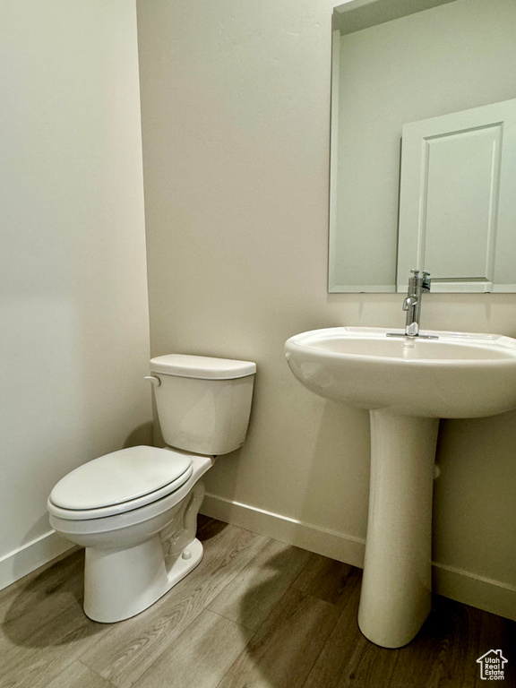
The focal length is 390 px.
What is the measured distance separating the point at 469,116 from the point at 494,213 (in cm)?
28

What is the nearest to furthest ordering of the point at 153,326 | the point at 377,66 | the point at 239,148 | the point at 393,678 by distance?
the point at 393,678 → the point at 377,66 → the point at 239,148 → the point at 153,326

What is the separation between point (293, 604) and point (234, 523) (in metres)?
0.46

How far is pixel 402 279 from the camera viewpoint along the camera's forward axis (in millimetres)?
1209

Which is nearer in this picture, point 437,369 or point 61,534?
point 437,369

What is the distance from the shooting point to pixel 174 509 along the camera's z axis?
1.16 meters

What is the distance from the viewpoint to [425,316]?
118 centimetres

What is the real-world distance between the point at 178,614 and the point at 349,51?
1789mm

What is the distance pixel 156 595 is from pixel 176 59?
6.25 ft

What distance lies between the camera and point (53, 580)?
1302mm

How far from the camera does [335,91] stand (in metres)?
1.24

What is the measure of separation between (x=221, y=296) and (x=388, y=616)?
3.74ft

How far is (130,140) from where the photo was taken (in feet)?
5.30

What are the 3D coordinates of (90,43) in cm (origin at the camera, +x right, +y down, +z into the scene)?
(-61, -109, 143)

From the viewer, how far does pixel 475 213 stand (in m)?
1.11

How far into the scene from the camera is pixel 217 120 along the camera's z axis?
1.46m

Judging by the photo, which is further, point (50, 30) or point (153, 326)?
point (153, 326)

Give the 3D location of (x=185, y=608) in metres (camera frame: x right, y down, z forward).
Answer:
(-0.22, 0.80, 1.19)

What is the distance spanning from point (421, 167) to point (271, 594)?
1396 mm

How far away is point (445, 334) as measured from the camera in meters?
1.11

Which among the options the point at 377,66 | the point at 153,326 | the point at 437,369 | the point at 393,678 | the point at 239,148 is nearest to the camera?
the point at 437,369

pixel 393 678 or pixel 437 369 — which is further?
pixel 393 678

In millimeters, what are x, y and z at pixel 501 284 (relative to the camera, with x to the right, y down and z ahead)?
(665, -163, 1077)
